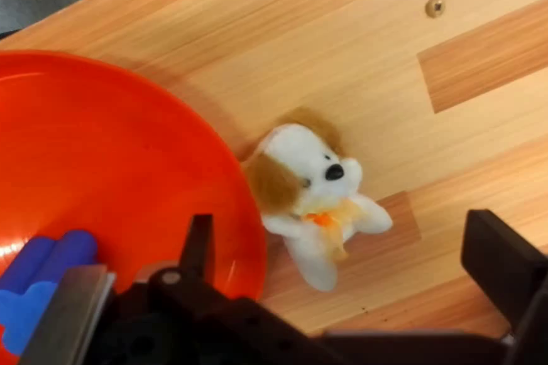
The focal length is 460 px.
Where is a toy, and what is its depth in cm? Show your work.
Pixel: (301, 202)
Opposite edges: (266, 133), (347, 240)
Size in pixels = sqrt((347 - 266)**2 + (240 - 133)**2) = 134 px
True size ~ 6.3 cm
Distance from the camera = focal length * true size / size in pixels = 460 * 6.3 / 134 = 21.6 cm
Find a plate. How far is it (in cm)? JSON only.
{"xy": [80, 127], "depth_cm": 21.5}
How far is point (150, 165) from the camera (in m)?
0.222
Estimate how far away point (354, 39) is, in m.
0.206
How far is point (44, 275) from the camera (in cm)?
19.8
